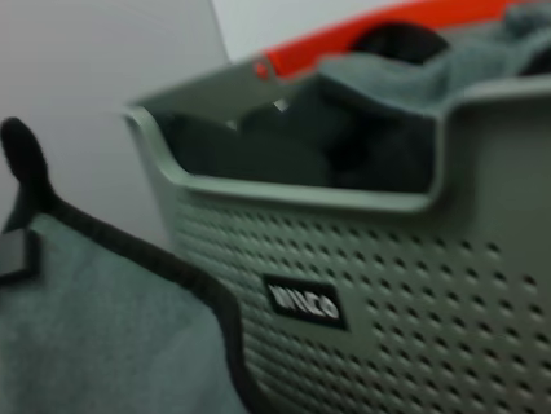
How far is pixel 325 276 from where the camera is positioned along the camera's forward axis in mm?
318

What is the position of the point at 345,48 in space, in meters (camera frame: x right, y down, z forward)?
(0.049, -0.111, 0.548)

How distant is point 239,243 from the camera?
0.368 metres

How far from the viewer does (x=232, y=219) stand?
0.363 m

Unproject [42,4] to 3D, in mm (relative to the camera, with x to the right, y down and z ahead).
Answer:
(-210, -182, 704)

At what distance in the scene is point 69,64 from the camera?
2.378ft

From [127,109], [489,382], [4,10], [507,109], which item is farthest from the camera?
[4,10]

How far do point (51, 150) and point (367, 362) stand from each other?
0.492 metres

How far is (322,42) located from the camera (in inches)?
21.41

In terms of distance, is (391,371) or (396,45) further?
(396,45)

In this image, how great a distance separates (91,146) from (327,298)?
18.90 inches

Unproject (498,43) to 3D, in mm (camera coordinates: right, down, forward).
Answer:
(106, -78, 374)

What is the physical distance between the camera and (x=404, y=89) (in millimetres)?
389

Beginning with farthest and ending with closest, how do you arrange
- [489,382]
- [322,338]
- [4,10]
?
[4,10] > [322,338] > [489,382]

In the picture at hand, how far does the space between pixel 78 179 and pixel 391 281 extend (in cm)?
51.8

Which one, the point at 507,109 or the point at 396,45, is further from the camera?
the point at 396,45

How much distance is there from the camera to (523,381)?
0.839 feet

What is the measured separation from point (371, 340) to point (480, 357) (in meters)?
0.054

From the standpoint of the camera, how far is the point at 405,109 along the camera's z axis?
14.66 inches

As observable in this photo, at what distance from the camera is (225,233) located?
0.378 metres

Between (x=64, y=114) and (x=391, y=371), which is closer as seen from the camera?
(x=391, y=371)

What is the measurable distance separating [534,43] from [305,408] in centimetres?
19.7

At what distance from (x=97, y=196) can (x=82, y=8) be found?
177mm
